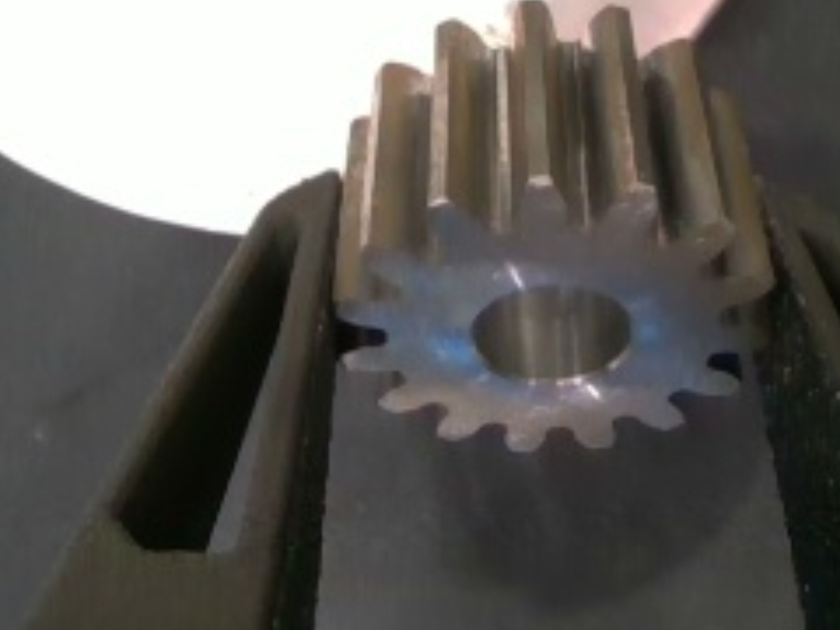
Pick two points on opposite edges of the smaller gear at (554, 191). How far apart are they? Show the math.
Actual span ≈ 4.1 cm
Opposite edges: (554, 36), (554, 428)
Apparent span = 428 - 36 = 392 px
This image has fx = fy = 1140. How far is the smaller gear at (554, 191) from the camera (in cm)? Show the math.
Depth = focal length * actual span / apparent span = 1140 * 4.1 / 392 = 11.9 cm
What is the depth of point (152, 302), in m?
0.182
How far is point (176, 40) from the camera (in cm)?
15.8
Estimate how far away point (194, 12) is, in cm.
15.7
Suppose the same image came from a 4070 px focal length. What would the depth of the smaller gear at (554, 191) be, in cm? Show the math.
Depth = focal length * actual span / apparent span = 4070 * 4.1 / 392 = 42.6 cm
